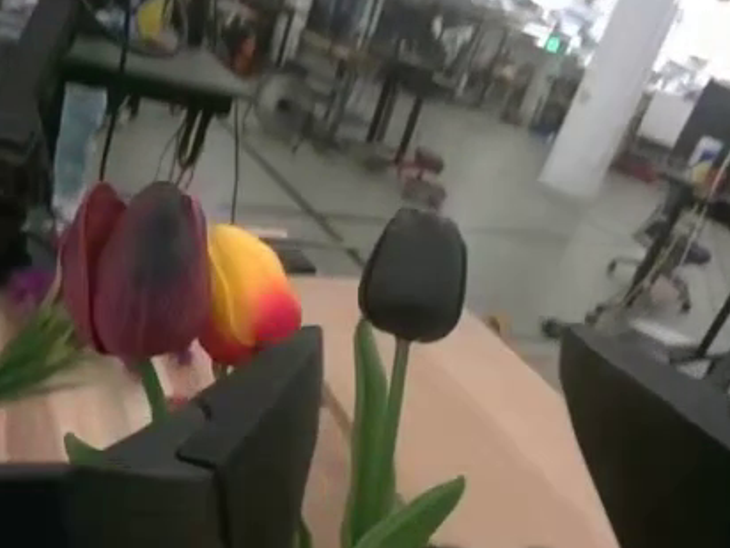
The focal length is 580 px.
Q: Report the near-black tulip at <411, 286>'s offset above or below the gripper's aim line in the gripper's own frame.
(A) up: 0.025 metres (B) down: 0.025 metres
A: (B) down: 0.025 metres
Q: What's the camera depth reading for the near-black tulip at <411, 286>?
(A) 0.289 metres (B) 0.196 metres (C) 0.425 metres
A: (B) 0.196 metres
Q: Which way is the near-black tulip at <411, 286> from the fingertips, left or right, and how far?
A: left: 0.003 metres
